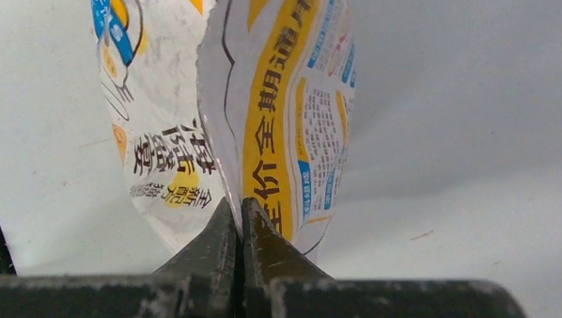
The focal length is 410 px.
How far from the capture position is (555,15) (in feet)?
1.404

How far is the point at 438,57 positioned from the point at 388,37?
5.4cm

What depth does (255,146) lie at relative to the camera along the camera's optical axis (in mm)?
144

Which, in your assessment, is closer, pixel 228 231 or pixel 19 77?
pixel 228 231

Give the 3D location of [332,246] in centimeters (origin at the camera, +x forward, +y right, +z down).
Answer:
(40.4, 4.9, 8.6)

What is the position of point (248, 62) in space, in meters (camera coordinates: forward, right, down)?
(0.135, -0.011, -0.032)

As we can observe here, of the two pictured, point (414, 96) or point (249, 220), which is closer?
point (249, 220)

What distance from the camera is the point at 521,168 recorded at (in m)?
0.429

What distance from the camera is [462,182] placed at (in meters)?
0.421

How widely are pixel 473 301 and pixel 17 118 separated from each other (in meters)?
0.421

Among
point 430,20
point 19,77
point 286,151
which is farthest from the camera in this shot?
point 430,20

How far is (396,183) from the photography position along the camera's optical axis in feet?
1.349

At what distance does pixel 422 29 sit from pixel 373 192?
0.545 feet

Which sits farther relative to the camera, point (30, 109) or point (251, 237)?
point (30, 109)

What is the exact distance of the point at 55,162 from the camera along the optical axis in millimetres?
364

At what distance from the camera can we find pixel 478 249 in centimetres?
42.6

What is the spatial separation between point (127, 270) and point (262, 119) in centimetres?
29.6

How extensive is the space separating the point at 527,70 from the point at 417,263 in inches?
8.75

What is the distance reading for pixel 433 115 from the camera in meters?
0.414

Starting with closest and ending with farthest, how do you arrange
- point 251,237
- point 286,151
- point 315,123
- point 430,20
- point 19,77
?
point 251,237
point 286,151
point 315,123
point 19,77
point 430,20

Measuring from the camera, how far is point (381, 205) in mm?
410

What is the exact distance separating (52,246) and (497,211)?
0.441 metres

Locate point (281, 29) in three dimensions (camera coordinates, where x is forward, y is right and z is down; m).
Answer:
(0.152, 0.000, -0.048)
